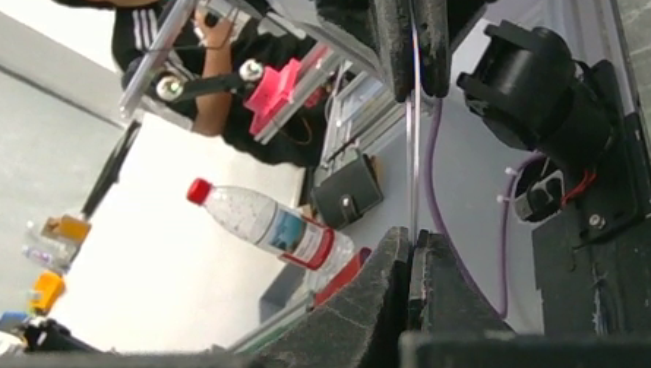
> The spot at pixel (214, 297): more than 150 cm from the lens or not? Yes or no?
Yes
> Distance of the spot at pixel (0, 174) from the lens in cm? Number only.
300
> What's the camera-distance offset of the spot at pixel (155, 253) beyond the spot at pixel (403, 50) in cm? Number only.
266
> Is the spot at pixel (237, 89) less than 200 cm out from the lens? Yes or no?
Yes
